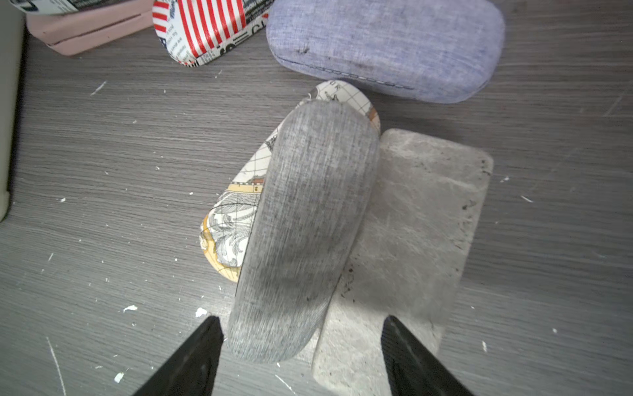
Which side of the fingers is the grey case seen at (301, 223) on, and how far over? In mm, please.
Left: 3 mm
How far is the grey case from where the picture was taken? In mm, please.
109 mm
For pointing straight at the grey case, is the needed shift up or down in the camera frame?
Up
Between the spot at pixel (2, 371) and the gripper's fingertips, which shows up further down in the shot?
The spot at pixel (2, 371)
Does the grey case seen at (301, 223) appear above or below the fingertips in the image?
Above
